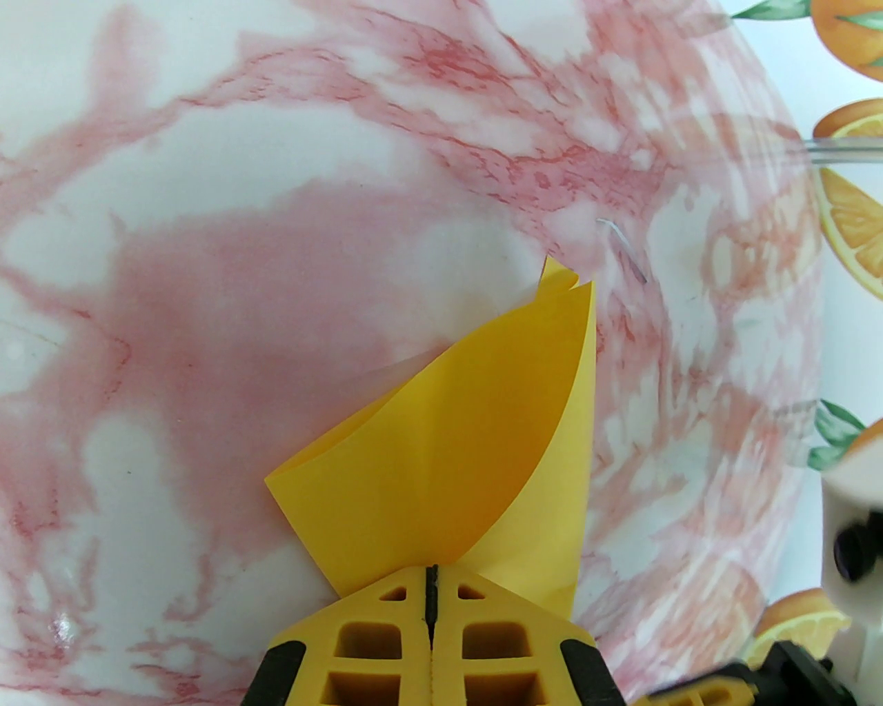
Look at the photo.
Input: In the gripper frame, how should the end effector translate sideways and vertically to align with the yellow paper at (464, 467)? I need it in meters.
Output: Shift 0.013 m right and 0.023 m up.
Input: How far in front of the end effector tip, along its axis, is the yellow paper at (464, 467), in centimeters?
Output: Roughly 0.7 cm.
